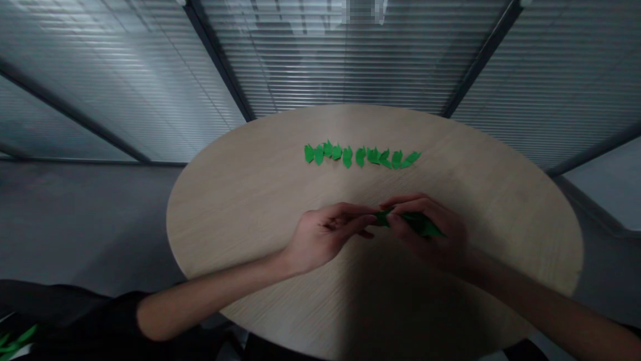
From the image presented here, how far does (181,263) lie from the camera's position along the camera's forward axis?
0.901 ft

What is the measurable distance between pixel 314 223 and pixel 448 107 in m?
1.124

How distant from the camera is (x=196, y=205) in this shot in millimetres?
354

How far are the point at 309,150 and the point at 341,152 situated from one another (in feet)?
0.269

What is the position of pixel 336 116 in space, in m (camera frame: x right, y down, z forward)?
(0.062, -0.311, 0.640)

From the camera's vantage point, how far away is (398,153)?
0.394 meters

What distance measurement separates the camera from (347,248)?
0.867ft

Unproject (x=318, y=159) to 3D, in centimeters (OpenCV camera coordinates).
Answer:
(-0.4, -6.8, 43.6)

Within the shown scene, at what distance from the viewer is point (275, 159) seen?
1.486 feet

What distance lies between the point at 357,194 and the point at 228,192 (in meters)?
0.263

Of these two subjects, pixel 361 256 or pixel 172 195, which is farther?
pixel 172 195

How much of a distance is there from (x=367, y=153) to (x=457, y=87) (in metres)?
0.857

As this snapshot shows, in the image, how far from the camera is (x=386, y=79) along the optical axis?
31.32 inches

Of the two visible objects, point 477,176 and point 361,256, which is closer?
point 361,256

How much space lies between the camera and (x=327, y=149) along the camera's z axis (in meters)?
0.447

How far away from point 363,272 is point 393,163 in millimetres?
312

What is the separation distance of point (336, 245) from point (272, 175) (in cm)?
27.3

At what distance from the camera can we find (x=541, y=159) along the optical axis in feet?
3.651

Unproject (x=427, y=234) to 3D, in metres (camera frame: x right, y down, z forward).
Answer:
(0.122, 0.081, 0.183)

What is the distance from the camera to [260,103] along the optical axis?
40.30 inches
